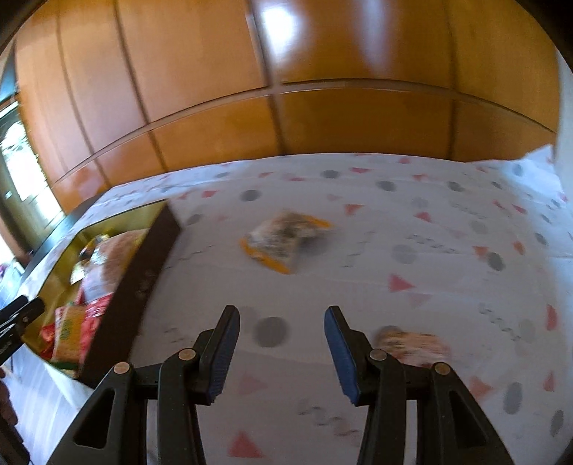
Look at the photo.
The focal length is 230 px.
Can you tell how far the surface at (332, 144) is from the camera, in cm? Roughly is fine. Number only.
47

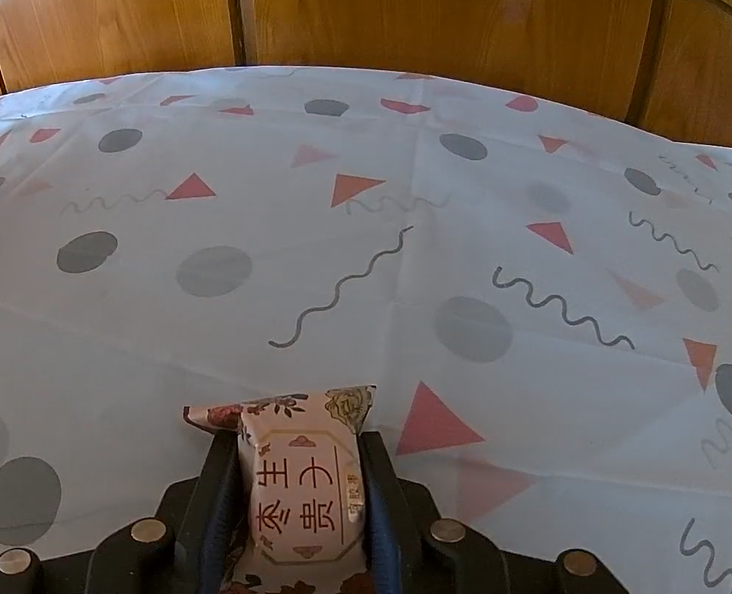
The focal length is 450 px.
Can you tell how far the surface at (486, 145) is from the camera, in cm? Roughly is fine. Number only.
27

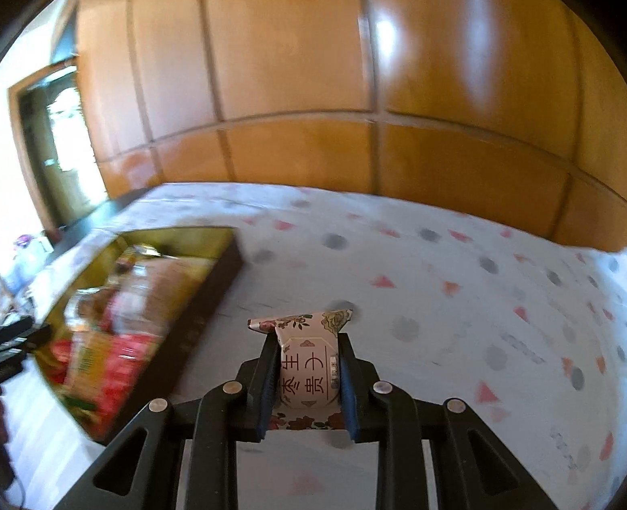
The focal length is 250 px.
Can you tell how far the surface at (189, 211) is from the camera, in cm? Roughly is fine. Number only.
48

